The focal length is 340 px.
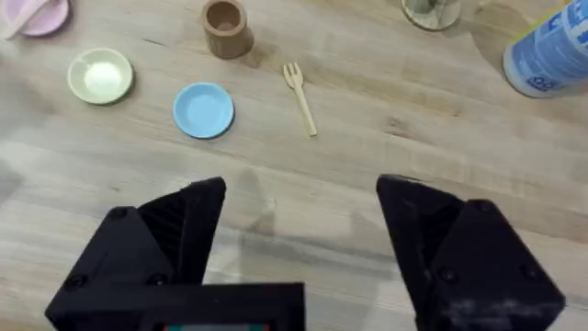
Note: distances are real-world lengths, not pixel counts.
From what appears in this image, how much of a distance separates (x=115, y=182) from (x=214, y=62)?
20.9cm

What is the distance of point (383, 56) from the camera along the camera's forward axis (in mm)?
517

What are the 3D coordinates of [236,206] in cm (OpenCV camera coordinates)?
(-8.0, 6.0, 44.0)

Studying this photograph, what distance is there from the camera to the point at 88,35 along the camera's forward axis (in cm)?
46.3

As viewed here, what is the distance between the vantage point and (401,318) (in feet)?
1.43

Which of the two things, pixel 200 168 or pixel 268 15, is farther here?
pixel 268 15

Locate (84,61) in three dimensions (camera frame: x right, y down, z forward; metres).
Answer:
(-0.285, -0.133, 0.446)

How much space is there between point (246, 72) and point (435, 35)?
1.015ft

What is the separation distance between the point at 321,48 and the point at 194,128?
222mm

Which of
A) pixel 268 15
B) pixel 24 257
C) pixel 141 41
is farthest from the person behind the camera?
pixel 268 15

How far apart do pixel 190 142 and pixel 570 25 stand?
0.51 metres

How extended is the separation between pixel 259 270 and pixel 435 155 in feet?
0.98

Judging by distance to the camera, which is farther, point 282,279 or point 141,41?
point 141,41

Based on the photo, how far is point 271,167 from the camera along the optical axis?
17.98 inches

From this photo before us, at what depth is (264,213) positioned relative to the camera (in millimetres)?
442

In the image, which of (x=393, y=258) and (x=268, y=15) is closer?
(x=393, y=258)

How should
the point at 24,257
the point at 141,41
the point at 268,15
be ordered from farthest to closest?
the point at 268,15 > the point at 141,41 > the point at 24,257

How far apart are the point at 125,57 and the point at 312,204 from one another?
0.33m

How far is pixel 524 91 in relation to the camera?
0.53 metres

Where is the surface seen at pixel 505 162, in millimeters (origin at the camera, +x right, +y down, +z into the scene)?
(313, 2, 506)

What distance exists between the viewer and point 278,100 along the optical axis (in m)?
0.48

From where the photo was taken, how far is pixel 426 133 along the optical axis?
1.637 feet

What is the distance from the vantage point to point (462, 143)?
0.50 m
